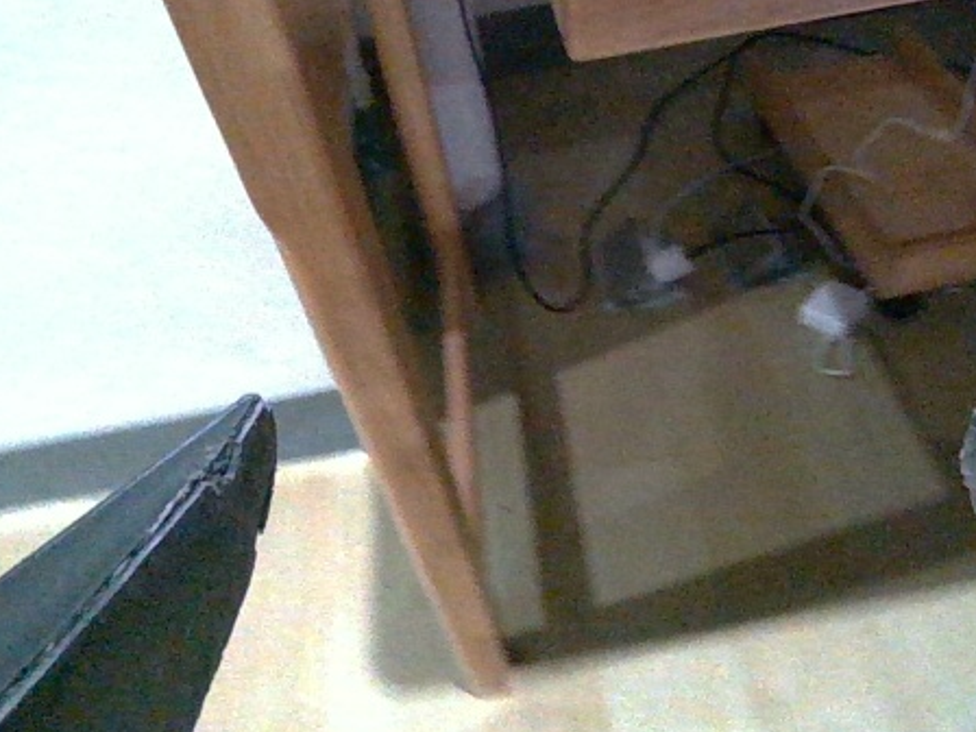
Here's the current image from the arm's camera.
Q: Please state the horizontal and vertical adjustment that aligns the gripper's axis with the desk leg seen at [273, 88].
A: Left by 9.8 centimetres, then down by 2.8 centimetres.
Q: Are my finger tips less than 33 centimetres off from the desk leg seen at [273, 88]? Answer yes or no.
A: Yes.
